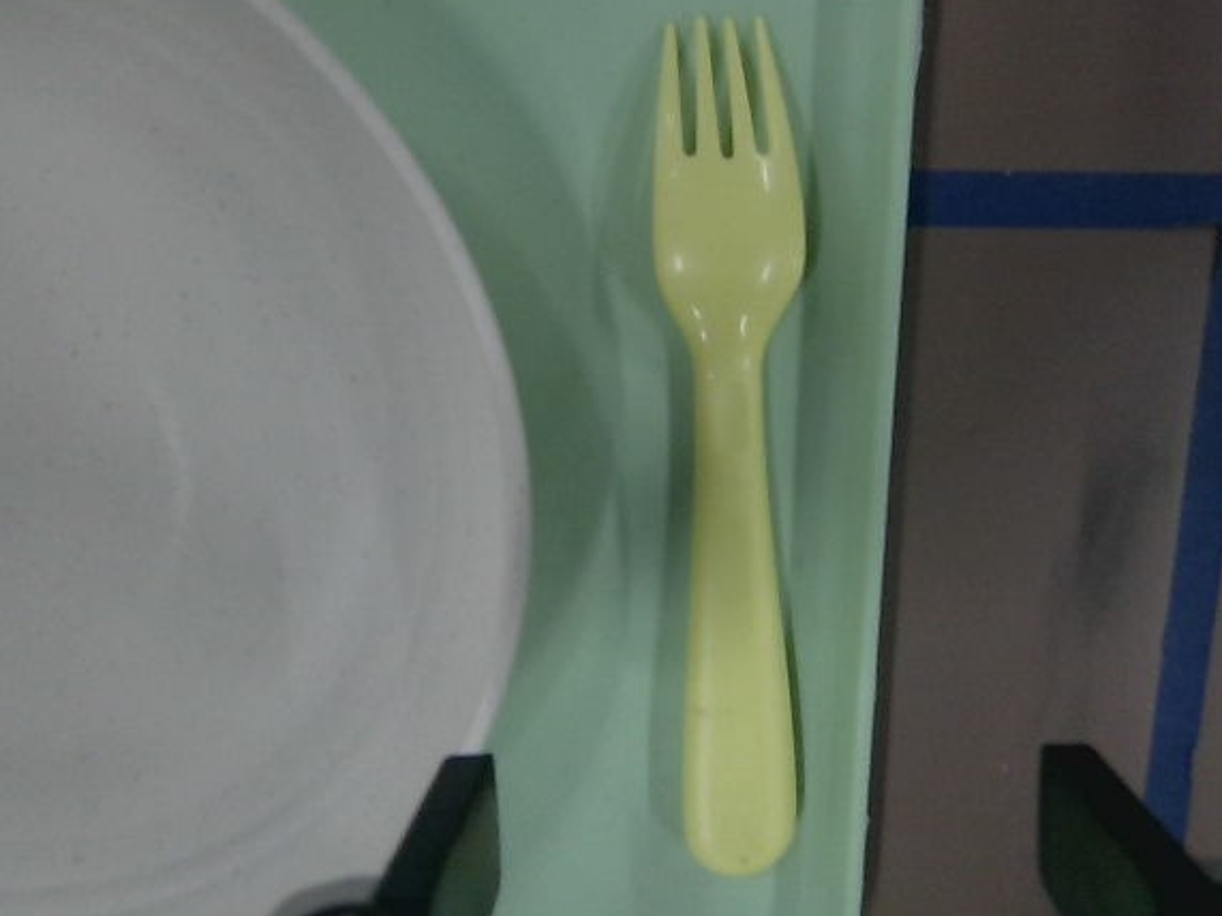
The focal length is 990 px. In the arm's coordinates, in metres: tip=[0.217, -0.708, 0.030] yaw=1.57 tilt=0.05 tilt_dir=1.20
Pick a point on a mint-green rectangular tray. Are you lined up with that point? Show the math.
Mint-green rectangular tray: pixel (501, 31)
Going straight down, the gripper lands at: (745, 709)
Gap right in the picture ~ -0.040 m
Gap up in the picture ~ 0.124 m
Picture right, in the arm's axes = (cos(yaw), sin(yaw)) = (cos(1.57), sin(1.57)) = (0.001, 1.000)
Picture up, in the arm's axes = (-sin(yaw), cos(yaw)) = (-1.000, 0.001)
Move = gap right * picture right + gap up * picture up = -0.040 * (0.001, 1.000) + 0.124 * (-1.000, 0.001) = (-0.124, -0.040) m
New position = tip + move = (0.217, -0.708) + (-0.124, -0.040) = (0.093, -0.748) m
Length of the move = sqrt((-0.124)**2 + (-0.040)**2) = 0.130 m
Lined up (within 0.02 m)? 0.130 >= 0.02, so no
